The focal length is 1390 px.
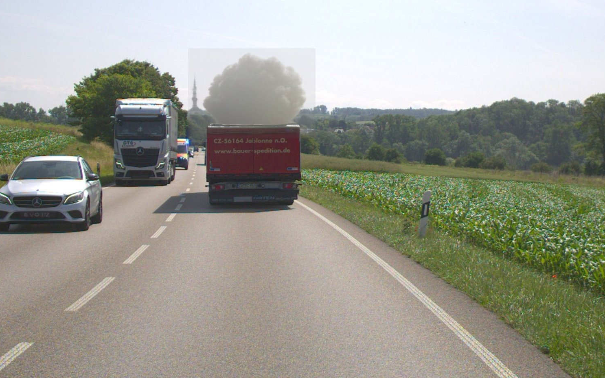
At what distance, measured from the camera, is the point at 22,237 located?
25073 millimetres

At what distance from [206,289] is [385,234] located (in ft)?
34.6

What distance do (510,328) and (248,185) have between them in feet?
80.6

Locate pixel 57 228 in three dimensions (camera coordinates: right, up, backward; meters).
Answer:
(-4.81, -0.78, -27.40)

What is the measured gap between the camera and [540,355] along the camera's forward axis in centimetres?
1068

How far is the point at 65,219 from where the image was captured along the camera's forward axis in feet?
91.8

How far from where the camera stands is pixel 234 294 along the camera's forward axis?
49.3ft

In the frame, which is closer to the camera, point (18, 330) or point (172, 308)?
point (18, 330)

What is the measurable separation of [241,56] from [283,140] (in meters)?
2.47

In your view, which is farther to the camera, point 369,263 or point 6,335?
point 369,263

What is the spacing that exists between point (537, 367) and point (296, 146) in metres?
27.0

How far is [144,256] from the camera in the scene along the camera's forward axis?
2048cm

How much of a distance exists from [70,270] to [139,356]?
7.91 m

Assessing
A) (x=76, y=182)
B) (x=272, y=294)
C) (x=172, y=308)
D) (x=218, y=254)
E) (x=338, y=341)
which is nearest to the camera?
(x=338, y=341)

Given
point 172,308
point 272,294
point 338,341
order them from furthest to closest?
point 272,294, point 172,308, point 338,341

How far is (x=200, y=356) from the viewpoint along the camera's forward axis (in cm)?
1052

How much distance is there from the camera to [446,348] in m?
11.1

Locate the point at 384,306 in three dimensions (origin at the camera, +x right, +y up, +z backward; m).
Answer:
(0.82, -1.16, -13.89)

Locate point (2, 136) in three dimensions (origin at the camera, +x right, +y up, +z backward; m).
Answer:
(-16.67, 2.89, -77.63)

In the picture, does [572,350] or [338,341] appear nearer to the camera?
[572,350]

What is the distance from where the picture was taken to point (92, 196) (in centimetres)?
2772

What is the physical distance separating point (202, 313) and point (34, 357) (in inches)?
119

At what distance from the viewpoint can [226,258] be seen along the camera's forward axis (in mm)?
19812
